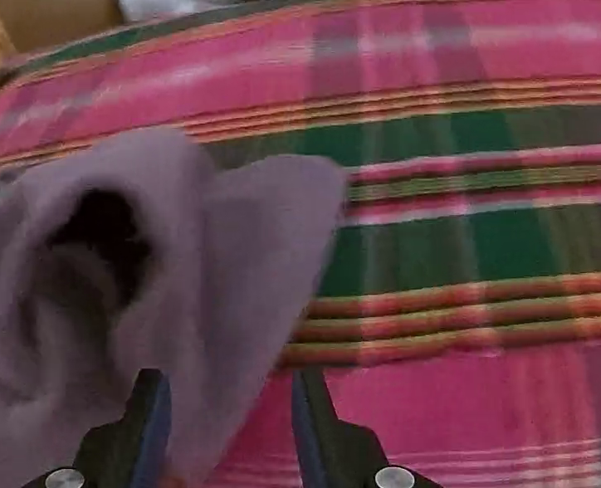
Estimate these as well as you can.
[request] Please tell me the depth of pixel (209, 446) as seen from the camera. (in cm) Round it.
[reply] About 16 cm.
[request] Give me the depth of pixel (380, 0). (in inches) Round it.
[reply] About 15 in.
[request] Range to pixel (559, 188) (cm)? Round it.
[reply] About 21 cm.
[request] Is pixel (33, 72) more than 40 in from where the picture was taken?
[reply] No.
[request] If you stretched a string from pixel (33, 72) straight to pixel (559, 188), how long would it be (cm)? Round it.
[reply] About 48 cm.
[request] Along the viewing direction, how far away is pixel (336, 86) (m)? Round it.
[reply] About 0.30 m.
